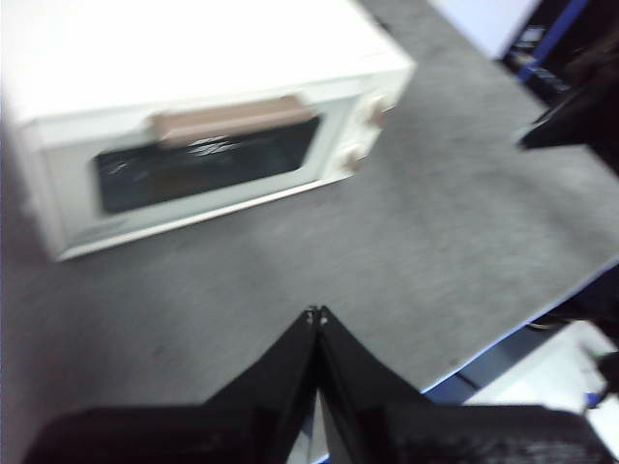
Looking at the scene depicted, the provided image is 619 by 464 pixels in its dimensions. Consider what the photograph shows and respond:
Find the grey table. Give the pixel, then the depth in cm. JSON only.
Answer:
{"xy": [405, 252], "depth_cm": 57.3}

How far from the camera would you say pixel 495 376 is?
518 mm

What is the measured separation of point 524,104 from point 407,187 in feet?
1.416

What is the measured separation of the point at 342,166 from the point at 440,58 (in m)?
0.487

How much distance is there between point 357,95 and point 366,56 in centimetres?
3.6

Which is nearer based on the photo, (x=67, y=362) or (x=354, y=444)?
(x=354, y=444)

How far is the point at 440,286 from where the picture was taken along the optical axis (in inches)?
22.02

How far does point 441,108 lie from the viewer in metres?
0.788

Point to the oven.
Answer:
[203, 144]

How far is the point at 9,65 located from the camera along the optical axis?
28.0 cm

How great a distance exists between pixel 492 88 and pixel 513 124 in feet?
0.334

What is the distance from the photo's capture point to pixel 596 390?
547mm

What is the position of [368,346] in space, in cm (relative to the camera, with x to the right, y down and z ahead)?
(5.6, 12.5, 48.0)

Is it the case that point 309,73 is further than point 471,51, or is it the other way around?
point 471,51

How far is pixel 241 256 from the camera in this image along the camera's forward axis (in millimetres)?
489

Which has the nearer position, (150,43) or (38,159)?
(38,159)

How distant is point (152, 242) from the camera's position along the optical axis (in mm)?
464

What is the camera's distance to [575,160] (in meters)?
0.842

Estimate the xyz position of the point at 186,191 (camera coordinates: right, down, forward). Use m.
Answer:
(-0.126, -0.039, 0.424)
